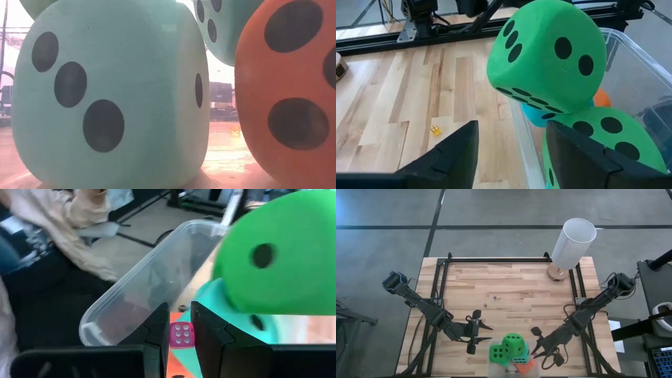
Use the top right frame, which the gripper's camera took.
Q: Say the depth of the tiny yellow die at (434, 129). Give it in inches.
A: The depth is 15.5 inches.
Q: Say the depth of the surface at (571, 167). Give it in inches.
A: The depth is 3.2 inches.
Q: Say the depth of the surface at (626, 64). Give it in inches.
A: The depth is 12.3 inches.
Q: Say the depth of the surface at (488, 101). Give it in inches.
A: The depth is 17.4 inches.
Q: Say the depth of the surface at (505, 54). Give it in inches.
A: The depth is 7.1 inches.
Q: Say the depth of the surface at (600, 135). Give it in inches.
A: The depth is 7.1 inches.
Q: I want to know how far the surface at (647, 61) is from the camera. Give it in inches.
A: That's 10.8 inches.
